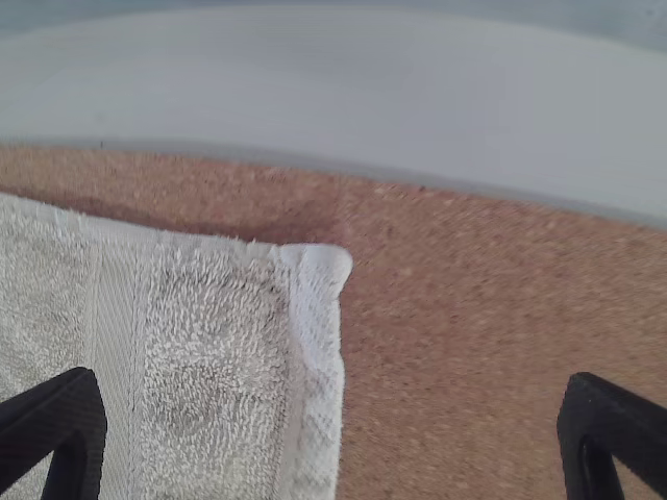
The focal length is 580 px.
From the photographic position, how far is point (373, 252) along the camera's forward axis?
154 mm

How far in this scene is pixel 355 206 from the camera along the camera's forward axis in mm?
156

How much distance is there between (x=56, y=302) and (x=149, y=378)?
4.6cm

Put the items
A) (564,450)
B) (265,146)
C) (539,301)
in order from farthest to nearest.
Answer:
(265,146) > (539,301) > (564,450)

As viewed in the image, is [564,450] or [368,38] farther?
[368,38]

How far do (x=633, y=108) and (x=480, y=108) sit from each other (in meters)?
0.049

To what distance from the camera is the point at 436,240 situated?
0.151m

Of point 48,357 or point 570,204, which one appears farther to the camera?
point 48,357

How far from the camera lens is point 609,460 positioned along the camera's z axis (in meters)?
0.085

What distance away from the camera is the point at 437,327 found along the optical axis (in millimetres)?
149

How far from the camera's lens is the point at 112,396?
0.562 ft

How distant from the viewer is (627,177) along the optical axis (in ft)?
0.474

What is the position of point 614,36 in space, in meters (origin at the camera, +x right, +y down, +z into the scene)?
(0.084, -0.070, 0.145)

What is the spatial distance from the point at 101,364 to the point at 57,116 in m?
0.095

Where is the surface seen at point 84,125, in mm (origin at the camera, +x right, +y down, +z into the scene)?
(-93, -50, 183)

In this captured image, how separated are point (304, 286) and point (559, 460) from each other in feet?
0.285

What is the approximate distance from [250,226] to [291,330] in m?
0.032

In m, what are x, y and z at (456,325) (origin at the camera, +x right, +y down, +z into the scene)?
(0.030, 0.016, 0.148)

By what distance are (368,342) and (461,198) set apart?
1.80 inches

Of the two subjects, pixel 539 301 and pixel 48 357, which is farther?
pixel 48 357

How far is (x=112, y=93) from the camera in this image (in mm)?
181

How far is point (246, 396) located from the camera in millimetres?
160

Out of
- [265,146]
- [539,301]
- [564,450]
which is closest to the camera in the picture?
[564,450]
